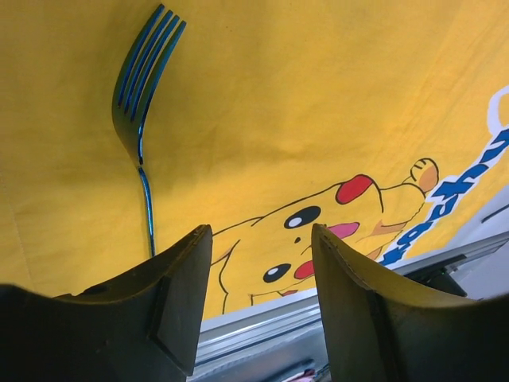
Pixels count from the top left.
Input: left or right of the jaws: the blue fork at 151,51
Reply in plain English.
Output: Relative to the end effector, the blue fork at 151,51 falls on the left.
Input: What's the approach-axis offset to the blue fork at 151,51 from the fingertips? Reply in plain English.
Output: Projected onto the approach axis, the distance from the fingertips to the blue fork at 151,51 comes to 0.8 inches.
